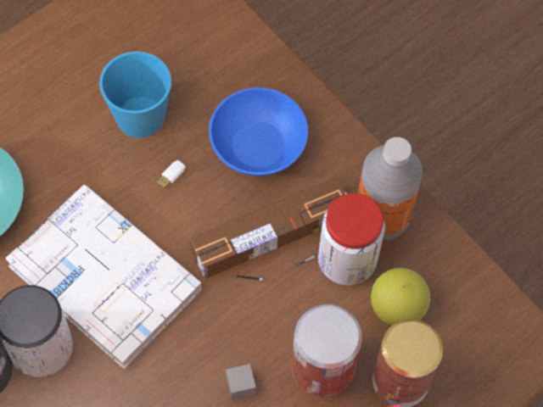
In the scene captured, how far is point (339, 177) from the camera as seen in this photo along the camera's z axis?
162.7 cm

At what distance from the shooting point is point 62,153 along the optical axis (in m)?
1.633

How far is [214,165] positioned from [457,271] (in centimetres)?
32.9

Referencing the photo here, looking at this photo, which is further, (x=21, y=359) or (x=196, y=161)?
(x=196, y=161)

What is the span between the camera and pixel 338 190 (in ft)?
5.174

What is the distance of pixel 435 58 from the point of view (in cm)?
261.0

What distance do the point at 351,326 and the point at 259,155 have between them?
11.93 inches

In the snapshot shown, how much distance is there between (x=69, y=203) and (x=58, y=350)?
0.664 feet

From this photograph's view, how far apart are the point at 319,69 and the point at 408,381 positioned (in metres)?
1.273

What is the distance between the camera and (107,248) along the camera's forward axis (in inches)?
61.11

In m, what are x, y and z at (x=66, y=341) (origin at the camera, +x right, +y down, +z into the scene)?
(-0.232, 0.156, 1.474)

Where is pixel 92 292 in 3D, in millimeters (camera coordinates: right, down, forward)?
(-211, 104, 1528)

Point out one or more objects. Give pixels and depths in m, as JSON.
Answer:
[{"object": "plug", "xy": [171, 174], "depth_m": 1.614}, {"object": "can", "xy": [35, 331], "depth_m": 1.415}]

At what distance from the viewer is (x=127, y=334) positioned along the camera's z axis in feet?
4.941

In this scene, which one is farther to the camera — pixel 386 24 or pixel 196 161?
pixel 386 24

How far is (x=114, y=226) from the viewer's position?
1564 millimetres

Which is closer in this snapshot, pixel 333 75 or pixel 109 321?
pixel 109 321

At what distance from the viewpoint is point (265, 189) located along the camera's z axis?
5.306 feet
